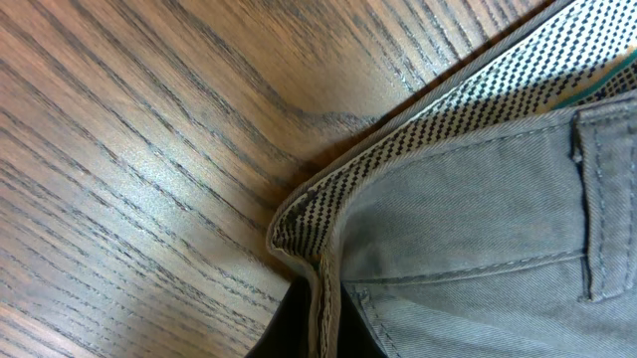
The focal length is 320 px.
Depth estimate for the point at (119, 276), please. Around 92 millimeters
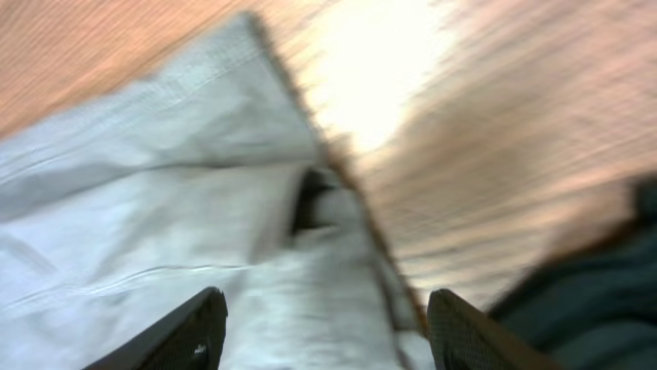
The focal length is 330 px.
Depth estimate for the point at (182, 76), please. Around 178 millimeters
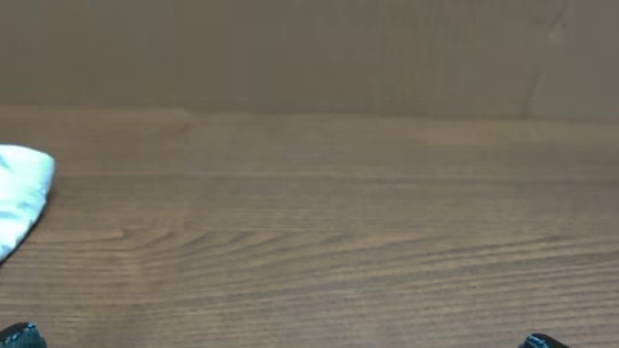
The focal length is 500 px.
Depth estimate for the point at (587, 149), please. Around 592 millimeters
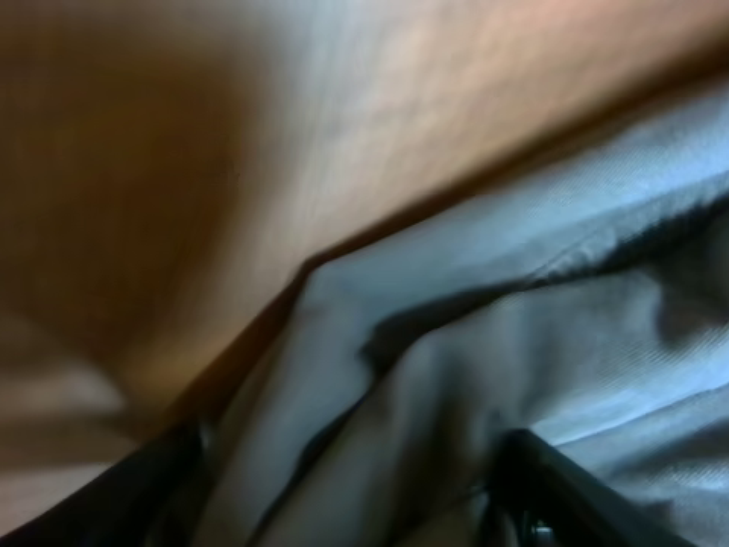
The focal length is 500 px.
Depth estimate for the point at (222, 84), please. Around 74 millimeters
